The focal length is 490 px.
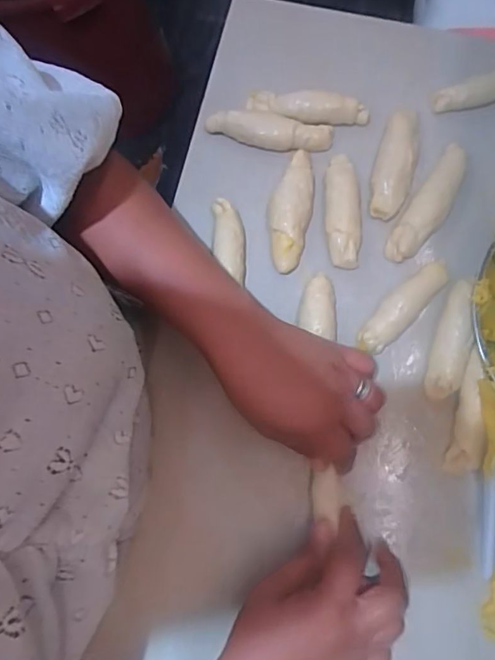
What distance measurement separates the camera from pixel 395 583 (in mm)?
336

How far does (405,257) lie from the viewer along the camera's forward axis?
408 mm

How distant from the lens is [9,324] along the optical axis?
25.2 centimetres

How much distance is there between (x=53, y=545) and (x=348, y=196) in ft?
1.052

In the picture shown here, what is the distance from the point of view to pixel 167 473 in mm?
431

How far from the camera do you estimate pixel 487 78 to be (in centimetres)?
41.1

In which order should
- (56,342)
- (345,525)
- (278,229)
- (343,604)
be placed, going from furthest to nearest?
(278,229), (345,525), (343,604), (56,342)

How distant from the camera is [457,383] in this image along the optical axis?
37.7 centimetres

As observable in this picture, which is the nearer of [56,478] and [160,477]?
[56,478]

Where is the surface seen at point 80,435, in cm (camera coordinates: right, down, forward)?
(-8.3, 5.4, 28.1)

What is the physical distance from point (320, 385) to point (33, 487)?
6.77 inches

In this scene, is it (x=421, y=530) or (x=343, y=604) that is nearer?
(x=343, y=604)

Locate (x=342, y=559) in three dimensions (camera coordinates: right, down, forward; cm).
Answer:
(6.9, 15.5, 34.0)

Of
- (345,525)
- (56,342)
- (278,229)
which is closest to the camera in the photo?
(56,342)

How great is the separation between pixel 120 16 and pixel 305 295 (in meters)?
1.344

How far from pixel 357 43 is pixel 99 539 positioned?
1.620 feet

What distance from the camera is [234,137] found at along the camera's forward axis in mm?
450

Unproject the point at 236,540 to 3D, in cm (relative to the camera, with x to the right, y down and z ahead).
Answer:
(-0.2, 16.5, 40.9)

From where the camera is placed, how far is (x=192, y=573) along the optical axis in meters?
0.409

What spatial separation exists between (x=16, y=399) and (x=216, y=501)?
0.216m

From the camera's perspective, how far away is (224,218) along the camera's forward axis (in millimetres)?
432

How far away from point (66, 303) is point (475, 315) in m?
0.278

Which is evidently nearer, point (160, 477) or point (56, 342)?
point (56, 342)
